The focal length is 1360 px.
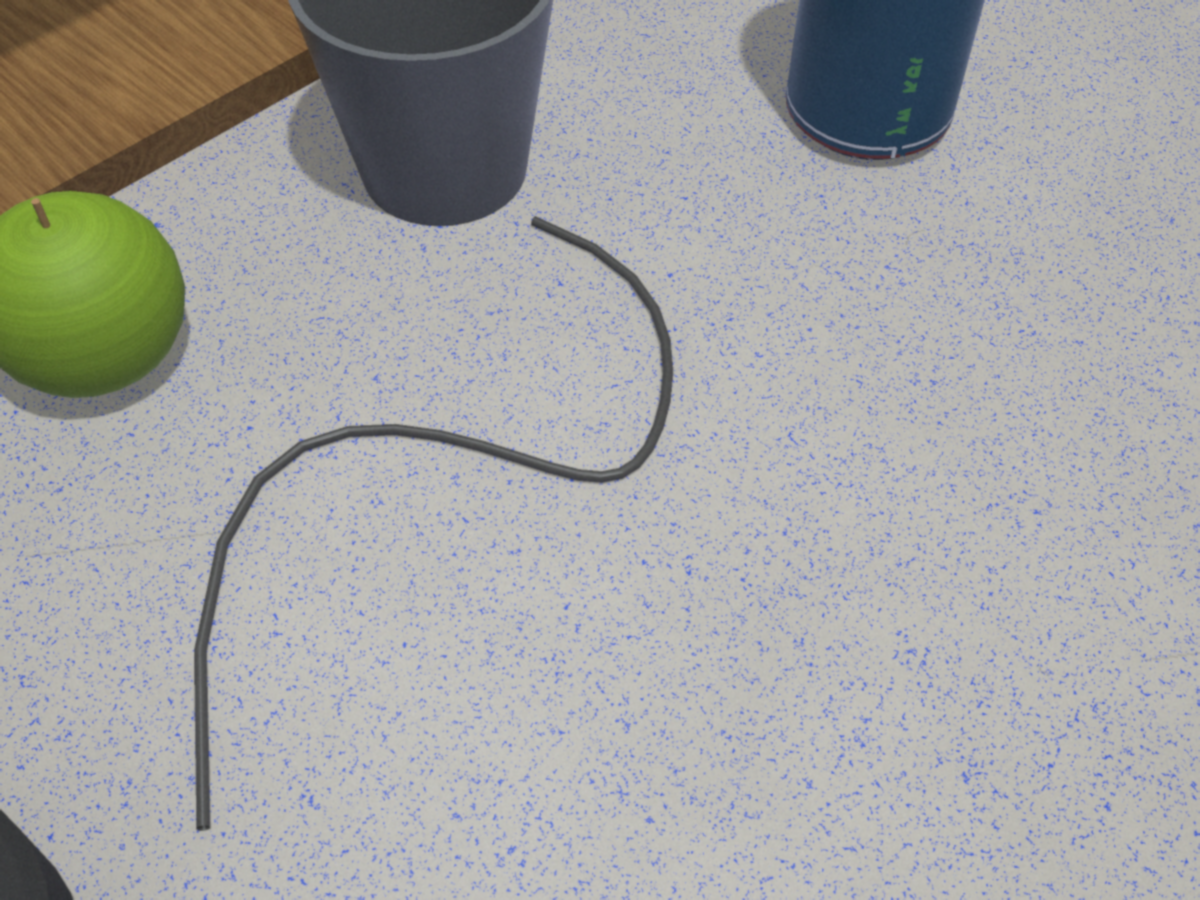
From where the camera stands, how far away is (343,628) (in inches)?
15.85

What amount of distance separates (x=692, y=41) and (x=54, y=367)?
29.4 centimetres

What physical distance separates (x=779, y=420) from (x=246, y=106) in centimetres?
24.9

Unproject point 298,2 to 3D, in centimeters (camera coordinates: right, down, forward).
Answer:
(-9.8, -14.6, 44.4)

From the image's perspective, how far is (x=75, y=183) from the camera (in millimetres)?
497

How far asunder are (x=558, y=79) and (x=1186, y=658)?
32.3 cm

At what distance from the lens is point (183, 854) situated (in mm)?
362

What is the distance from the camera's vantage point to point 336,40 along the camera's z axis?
17.01 inches

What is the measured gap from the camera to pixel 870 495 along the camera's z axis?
432mm

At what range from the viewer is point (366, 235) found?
500 mm

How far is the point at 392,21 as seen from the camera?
1.653 feet

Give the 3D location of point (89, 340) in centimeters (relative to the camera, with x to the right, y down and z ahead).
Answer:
(-15.6, -3.3, 41.4)

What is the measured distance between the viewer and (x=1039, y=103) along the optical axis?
1.789 ft

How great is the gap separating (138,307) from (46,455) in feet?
0.20

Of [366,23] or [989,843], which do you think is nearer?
[989,843]

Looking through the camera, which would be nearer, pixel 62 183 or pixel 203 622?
pixel 203 622

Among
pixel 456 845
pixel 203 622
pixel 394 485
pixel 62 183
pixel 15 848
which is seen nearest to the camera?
pixel 15 848

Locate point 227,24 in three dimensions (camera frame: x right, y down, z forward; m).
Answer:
(-0.150, -0.172, 0.548)

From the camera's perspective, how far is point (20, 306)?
40.8 cm

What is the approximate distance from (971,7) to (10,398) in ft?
1.16

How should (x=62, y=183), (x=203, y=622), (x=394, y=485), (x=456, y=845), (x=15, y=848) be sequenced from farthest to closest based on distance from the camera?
(x=62, y=183) > (x=394, y=485) > (x=203, y=622) > (x=456, y=845) > (x=15, y=848)

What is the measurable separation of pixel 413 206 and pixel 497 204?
3.2cm
